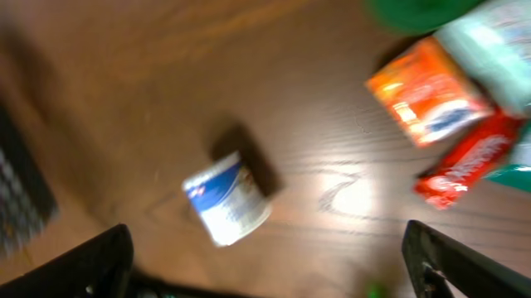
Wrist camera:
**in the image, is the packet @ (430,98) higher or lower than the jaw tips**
higher

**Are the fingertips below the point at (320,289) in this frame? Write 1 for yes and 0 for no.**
0

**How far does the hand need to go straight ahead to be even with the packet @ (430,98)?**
about 13.2 cm

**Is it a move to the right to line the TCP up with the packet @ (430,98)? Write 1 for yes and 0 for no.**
1

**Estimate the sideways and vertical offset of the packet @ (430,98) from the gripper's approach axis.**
12.8 cm right / 2.1 cm up

